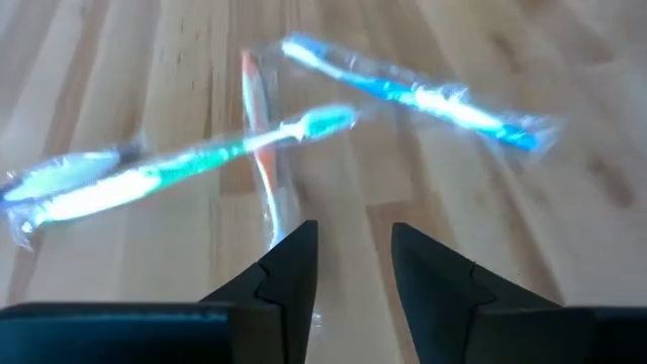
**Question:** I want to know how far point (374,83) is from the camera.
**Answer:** about 0.229 m

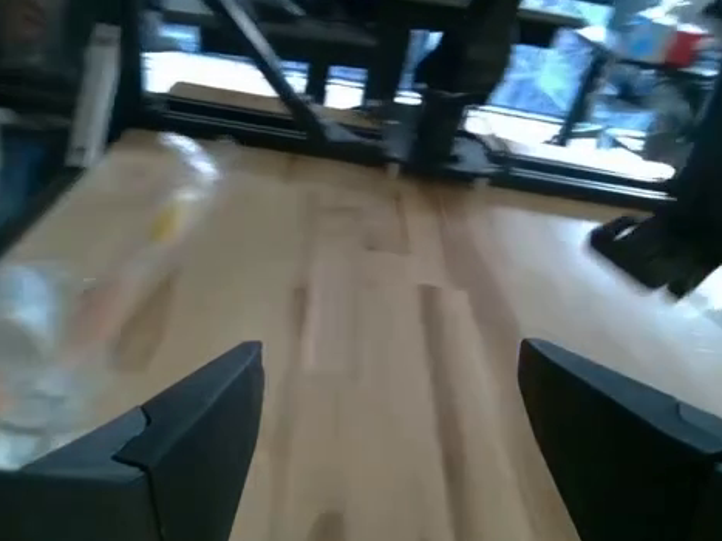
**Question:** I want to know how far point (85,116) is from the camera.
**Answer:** about 0.489 m

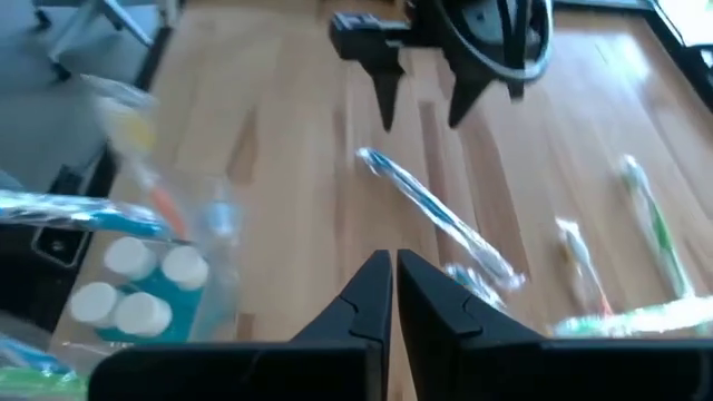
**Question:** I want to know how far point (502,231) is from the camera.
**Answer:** about 0.358 m

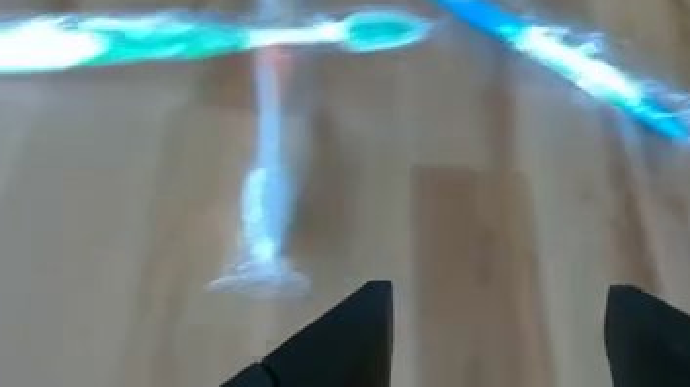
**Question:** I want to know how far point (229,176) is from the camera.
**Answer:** about 0.232 m

